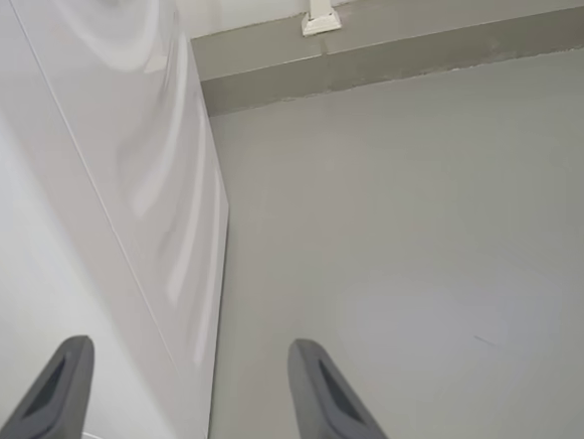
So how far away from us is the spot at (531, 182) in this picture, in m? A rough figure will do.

Roughly 0.70 metres from the viewpoint.

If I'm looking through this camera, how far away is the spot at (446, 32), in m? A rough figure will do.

The spot at (446, 32) sits about 0.92 metres away.

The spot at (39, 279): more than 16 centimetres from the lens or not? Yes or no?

yes

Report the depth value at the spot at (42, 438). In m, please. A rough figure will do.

Roughly 0.07 metres from the viewpoint.

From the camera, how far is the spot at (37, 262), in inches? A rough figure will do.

I'd say 9 inches.

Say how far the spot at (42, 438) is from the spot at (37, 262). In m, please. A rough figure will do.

My estimate is 0.19 metres.

